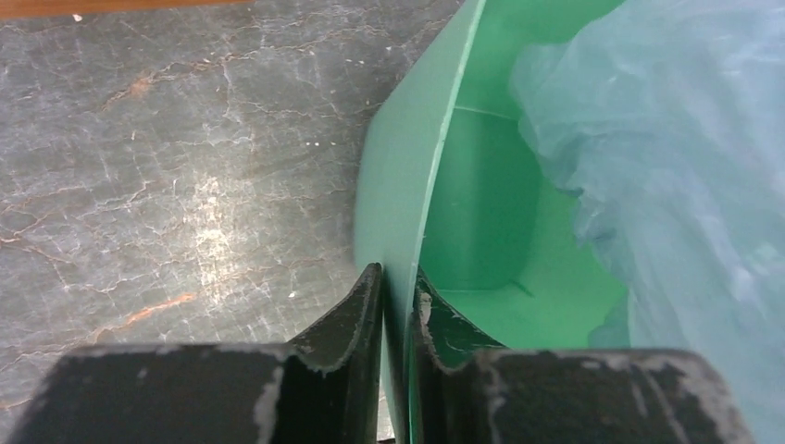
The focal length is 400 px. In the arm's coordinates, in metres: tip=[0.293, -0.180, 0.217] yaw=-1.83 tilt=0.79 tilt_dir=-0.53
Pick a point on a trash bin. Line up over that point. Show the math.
Trash bin: pixel (462, 215)
Spot straight below the gripper: (334, 214)
Error right in the image ≈ 0.115 m
Error up in the image ≈ -0.002 m
Image right, in the arm's axes = (cos(yaw), sin(yaw)) = (cos(-1.83), sin(-1.83)) = (-0.256, -0.967)
Image up, in the arm's axes = (-sin(yaw), cos(yaw)) = (0.967, -0.256)
Move = error right * image right + error up * image up = 0.115 * (-0.256, -0.967) + (-0.002) * (0.967, -0.256) = (-0.031, -0.111) m
Goal = tip + move = (0.293, -0.180) + (-0.031, -0.111) = (0.262, -0.291) m
Distance to move = sqrt((-0.031)^2 + (-0.111)^2) = 0.115 m
Already lined up (within 0.02 m)? 0.115 >= 0.02, so no
